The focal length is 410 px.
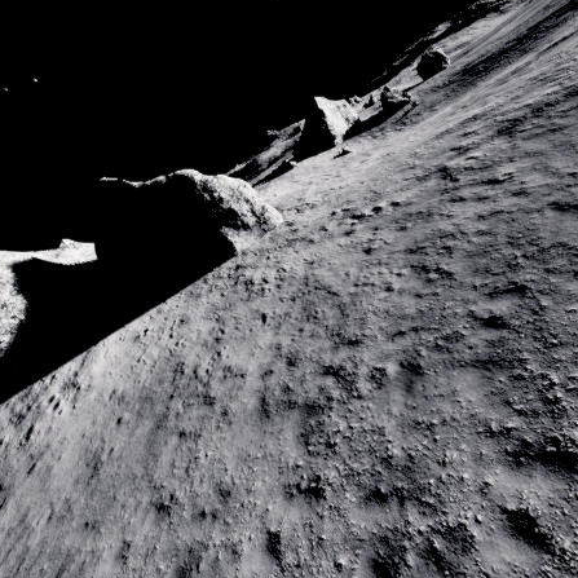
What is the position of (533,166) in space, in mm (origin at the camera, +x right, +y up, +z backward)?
(7992, 4022, -12638)

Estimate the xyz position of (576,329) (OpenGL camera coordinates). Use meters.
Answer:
(5.00, -0.69, -6.72)

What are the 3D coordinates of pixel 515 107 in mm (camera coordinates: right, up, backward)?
(11284, 9025, -19297)

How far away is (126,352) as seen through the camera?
66.7ft

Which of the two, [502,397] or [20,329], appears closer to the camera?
[502,397]

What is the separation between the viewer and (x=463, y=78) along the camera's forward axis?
172 ft

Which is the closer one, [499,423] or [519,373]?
[499,423]

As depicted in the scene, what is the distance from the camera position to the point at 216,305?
1953 cm

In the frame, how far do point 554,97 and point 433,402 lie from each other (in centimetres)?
1671

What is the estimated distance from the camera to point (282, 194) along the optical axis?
1557 inches

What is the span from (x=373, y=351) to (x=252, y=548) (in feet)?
15.7

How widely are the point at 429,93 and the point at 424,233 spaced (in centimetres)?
5434

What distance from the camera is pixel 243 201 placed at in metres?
25.6

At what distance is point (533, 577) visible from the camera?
14.7ft

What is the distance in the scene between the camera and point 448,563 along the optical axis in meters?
5.19

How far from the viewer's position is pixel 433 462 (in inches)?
255

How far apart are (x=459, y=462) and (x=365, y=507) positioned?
1.69 metres

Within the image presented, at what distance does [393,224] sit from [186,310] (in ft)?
36.1

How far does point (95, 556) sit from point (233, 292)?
11.7 m

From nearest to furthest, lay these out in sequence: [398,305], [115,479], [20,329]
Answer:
[398,305], [115,479], [20,329]

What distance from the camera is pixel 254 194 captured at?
2627 centimetres

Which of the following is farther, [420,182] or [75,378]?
[75,378]

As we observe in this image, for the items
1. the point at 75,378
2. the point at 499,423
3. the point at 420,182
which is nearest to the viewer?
the point at 499,423
